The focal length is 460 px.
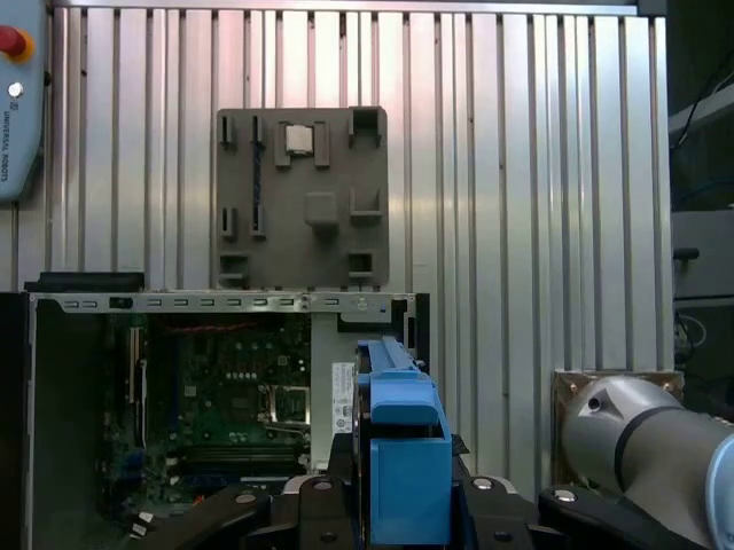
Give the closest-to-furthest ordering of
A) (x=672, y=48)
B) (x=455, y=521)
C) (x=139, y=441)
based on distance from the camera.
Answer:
(x=455, y=521)
(x=139, y=441)
(x=672, y=48)

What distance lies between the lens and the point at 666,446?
0.415 m

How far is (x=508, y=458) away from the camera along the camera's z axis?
1.842 ft

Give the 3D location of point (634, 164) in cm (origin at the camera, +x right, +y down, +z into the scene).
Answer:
(34.6, -14.8, 57.7)

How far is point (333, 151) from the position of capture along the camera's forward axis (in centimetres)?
55.4

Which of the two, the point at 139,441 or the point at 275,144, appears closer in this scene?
the point at 139,441

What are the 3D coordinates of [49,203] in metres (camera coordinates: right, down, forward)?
(-0.384, -0.094, 0.549)

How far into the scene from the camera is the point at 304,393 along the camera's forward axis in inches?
20.95

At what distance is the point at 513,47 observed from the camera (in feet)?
1.889

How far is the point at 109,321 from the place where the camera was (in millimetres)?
528

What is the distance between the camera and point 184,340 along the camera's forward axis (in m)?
0.532

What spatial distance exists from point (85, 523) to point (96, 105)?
1.586ft

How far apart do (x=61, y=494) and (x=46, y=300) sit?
0.196 m

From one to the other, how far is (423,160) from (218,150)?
251mm

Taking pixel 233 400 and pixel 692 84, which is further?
pixel 692 84

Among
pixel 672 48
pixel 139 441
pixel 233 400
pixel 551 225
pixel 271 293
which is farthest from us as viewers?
pixel 672 48

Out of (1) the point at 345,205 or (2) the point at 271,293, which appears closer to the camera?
(2) the point at 271,293

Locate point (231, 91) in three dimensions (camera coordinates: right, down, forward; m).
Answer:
(-0.165, -0.235, 0.561)

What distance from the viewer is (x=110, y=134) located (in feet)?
1.816

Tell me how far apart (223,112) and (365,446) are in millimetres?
521

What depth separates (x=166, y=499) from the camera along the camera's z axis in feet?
1.715

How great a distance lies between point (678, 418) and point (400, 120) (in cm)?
44.2

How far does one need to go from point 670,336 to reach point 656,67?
1.142 ft
